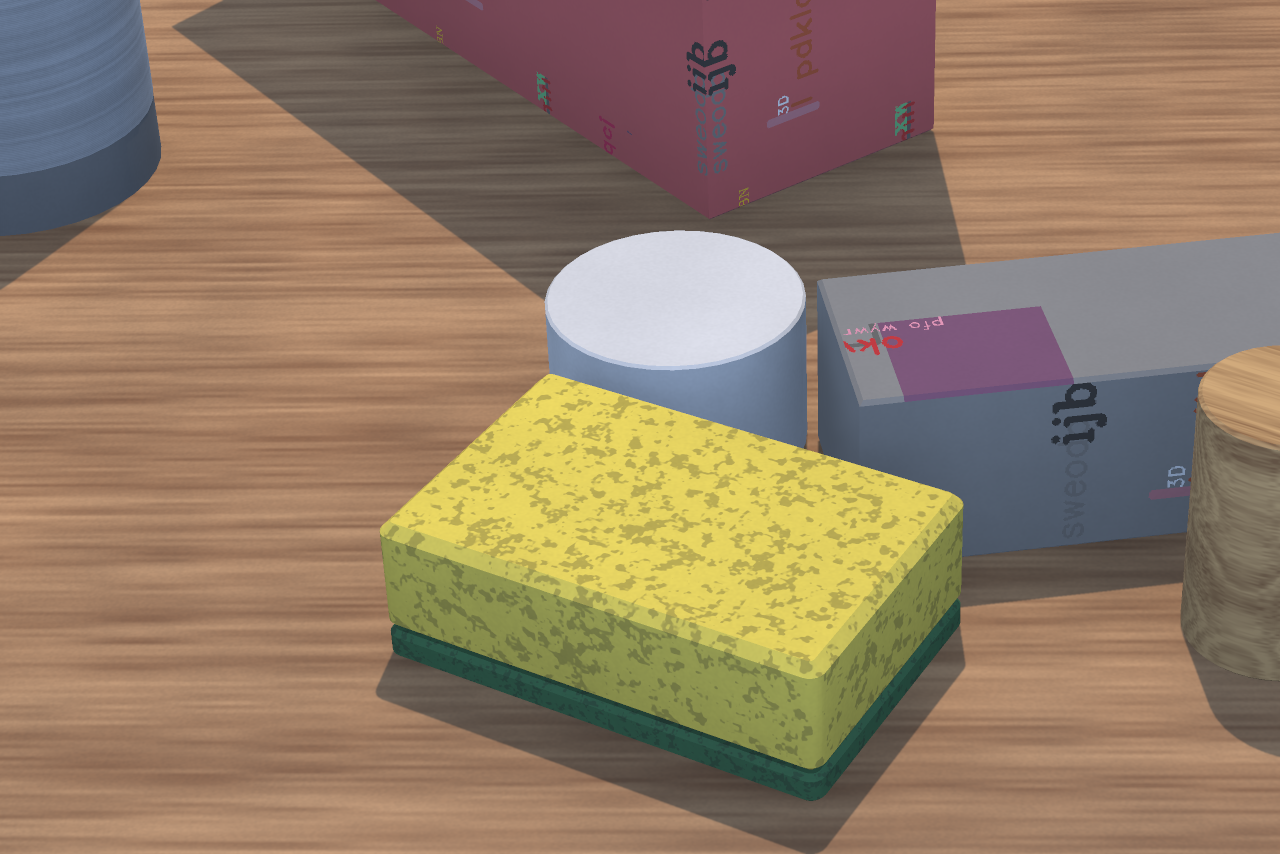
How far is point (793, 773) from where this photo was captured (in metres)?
0.490

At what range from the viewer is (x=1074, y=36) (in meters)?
0.715

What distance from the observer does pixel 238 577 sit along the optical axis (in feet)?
1.802

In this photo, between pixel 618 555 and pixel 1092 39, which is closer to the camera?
pixel 618 555

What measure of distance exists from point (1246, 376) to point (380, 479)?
6.68 inches

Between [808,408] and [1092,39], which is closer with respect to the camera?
[808,408]

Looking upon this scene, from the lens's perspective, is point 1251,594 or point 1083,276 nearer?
point 1251,594

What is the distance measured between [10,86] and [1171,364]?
0.859ft

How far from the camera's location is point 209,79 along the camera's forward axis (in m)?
0.714

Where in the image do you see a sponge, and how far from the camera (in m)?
(677, 582), 0.495 m

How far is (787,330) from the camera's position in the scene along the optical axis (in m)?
0.553

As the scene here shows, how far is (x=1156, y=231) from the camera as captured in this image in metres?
0.638

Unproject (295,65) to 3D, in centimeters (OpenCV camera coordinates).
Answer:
(-8.4, -8.8, 71.9)

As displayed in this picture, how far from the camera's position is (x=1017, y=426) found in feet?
1.737

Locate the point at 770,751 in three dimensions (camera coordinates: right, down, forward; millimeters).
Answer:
(22, 54, 489)

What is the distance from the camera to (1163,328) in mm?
538

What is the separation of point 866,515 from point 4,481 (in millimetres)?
177

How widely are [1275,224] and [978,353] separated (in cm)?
13.3
